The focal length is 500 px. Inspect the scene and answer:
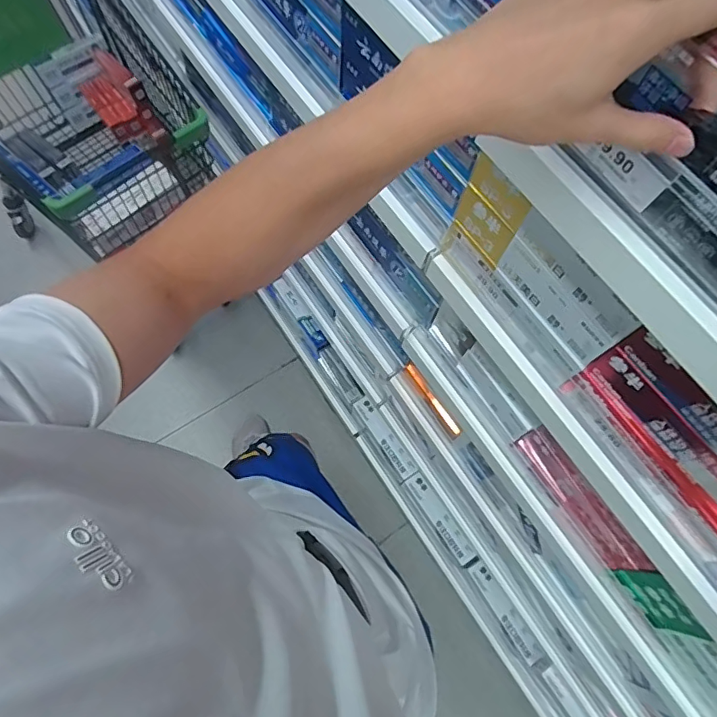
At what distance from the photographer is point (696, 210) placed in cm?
30.1

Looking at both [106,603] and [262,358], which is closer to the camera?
[106,603]

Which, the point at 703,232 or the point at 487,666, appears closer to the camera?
the point at 703,232

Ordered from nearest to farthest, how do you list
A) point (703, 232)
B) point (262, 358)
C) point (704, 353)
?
point (703, 232), point (704, 353), point (262, 358)

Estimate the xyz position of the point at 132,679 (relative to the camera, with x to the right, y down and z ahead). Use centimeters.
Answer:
(-8.9, 12.5, 19.7)

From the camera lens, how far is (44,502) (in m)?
0.221

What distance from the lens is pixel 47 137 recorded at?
4.325 feet

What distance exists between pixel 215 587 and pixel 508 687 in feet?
4.327

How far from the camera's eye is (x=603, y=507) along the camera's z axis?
0.585 m

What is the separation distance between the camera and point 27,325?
26.9cm

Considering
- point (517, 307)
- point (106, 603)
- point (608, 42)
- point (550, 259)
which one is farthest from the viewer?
point (517, 307)

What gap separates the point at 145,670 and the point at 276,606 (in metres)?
0.132

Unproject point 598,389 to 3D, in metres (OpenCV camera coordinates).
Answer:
(0.225, 0.029, 0.481)

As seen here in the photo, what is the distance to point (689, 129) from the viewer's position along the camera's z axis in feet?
0.907

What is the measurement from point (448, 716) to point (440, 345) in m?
1.110

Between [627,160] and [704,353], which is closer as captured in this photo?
[627,160]

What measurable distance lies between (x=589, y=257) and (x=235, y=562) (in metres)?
0.347

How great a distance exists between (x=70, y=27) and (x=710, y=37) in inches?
60.17

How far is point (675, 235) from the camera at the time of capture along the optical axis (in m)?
0.321

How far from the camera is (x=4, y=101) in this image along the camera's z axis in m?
1.217

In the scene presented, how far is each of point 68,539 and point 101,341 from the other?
0.116m

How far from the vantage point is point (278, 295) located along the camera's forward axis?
54.88 inches

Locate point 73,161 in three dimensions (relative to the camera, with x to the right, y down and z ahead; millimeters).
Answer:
(-726, -501, 1259)
